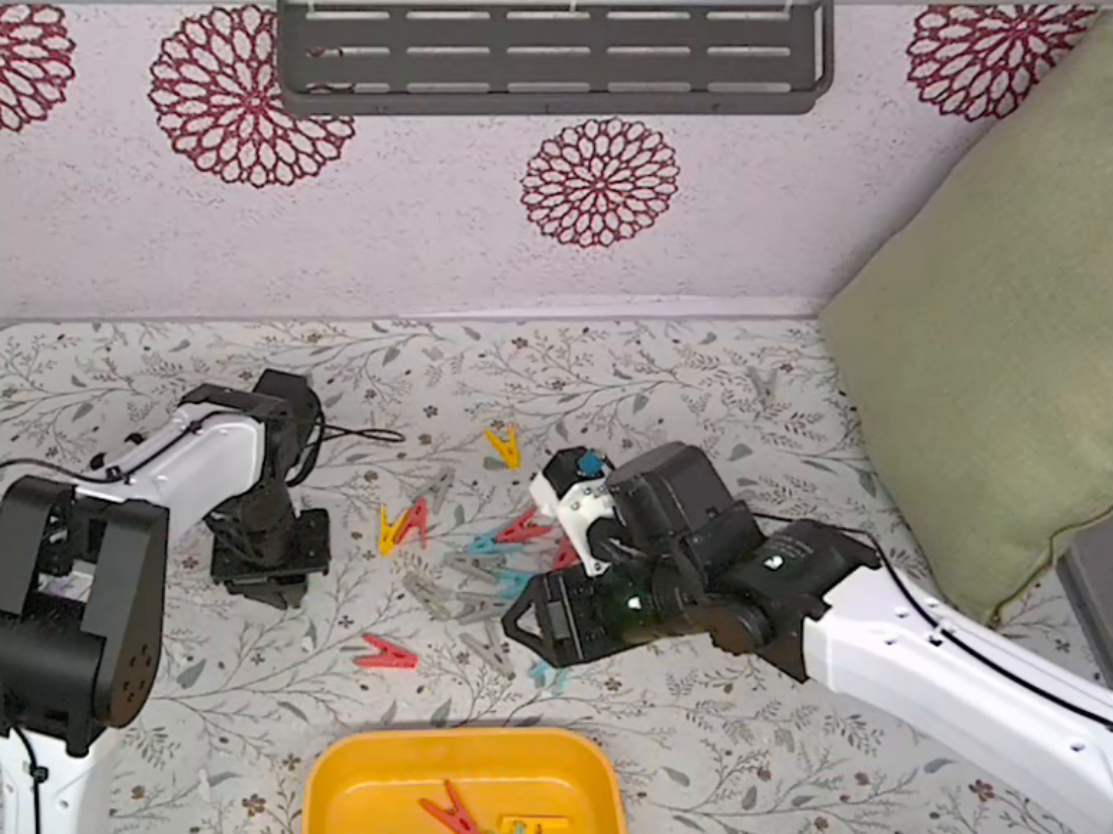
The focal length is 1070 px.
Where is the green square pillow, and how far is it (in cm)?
(1093, 301), 87.3 cm
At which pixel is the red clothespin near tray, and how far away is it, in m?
(390, 655), 0.967 m
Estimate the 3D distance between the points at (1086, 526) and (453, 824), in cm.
59.1
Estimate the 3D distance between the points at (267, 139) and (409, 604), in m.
0.497
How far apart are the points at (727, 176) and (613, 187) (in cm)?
12.1
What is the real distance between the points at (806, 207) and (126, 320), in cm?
78.5
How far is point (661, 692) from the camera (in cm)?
95.4
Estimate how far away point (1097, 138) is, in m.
0.927
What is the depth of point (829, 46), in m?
0.926
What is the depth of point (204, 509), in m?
0.702
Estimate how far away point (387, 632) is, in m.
0.990
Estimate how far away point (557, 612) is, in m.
0.744
